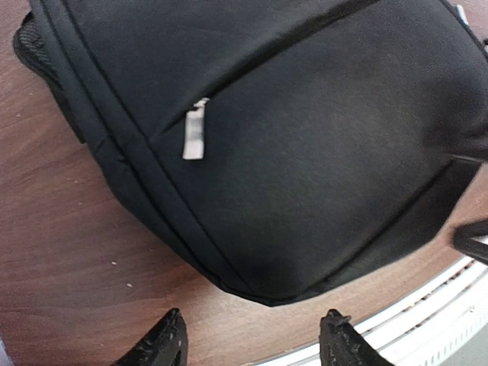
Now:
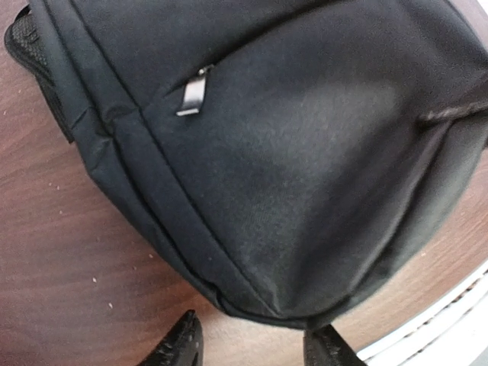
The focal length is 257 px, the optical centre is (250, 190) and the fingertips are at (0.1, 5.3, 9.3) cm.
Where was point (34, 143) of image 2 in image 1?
[50, 142]
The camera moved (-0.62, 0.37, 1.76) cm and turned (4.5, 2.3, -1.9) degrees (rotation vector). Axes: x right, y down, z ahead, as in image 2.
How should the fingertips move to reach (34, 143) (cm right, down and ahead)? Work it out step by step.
Same point in image 1: (50, 142)
Lens distortion: too large to triangulate
Estimated depth ≈ 16.9 cm
Right of the camera ≈ -19.1 cm
Down from the camera ≈ -4.2 cm
Offset = (right, down, depth) − fingertips = (-19.1, -4.2, 16.9) − (0.1, 5.3, 9.3) = (-19.2, -9.5, 7.6) cm
Between the fingers? no
